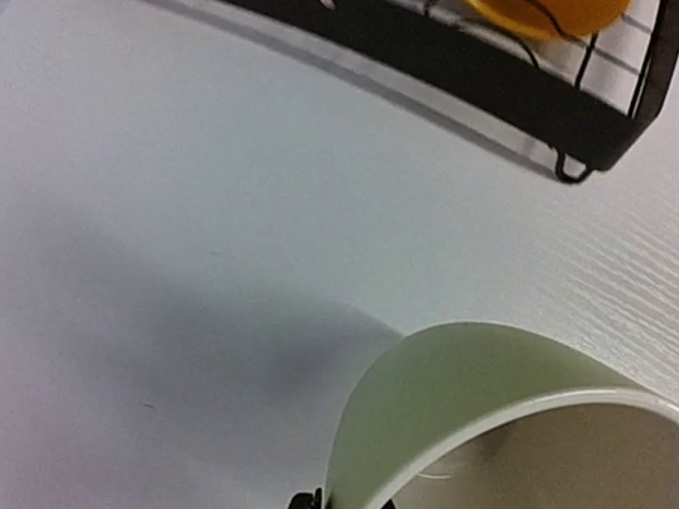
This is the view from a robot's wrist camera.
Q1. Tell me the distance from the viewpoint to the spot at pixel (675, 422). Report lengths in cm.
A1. 8.0

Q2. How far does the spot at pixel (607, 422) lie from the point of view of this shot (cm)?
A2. 11.5

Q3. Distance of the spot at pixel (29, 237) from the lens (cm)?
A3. 26.8

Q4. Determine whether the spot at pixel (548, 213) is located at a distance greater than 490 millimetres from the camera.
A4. no

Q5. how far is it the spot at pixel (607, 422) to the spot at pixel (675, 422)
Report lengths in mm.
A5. 37

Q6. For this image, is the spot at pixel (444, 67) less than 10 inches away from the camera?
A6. yes

